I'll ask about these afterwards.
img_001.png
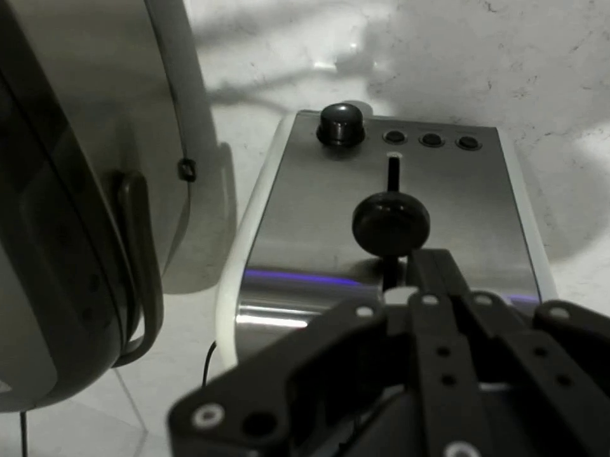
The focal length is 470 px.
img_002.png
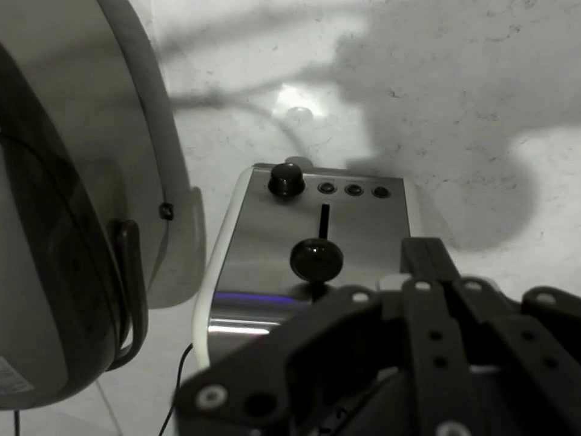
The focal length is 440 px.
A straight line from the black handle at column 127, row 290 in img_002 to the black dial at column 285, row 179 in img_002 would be 14.1cm long.
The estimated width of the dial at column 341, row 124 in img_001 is 2.7cm.
